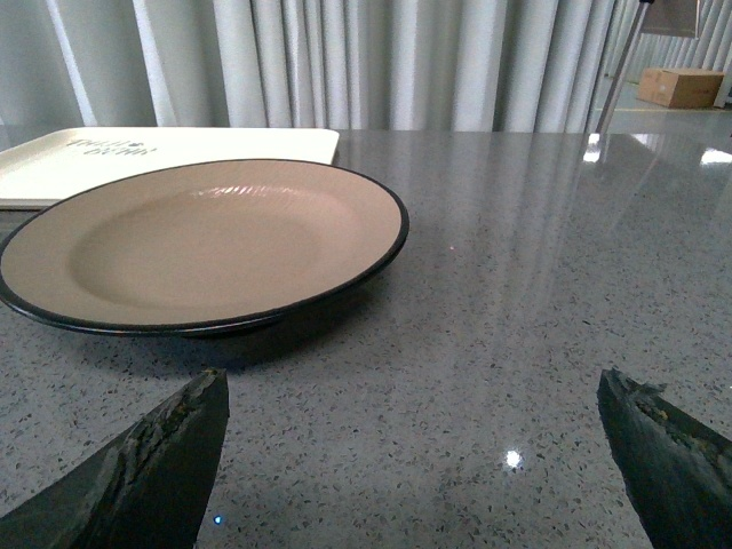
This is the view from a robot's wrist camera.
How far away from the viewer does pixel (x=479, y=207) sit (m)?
~0.413 m
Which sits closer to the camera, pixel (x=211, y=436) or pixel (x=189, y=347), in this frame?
pixel (x=211, y=436)
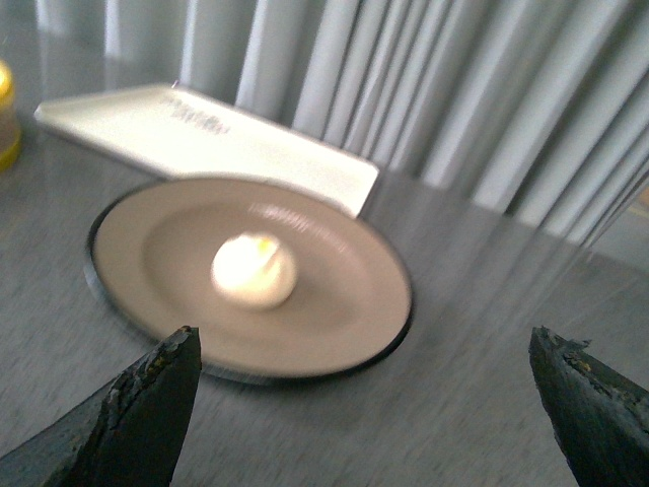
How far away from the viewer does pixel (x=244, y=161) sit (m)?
~0.523 m
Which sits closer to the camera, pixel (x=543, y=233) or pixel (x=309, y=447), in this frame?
pixel (x=309, y=447)
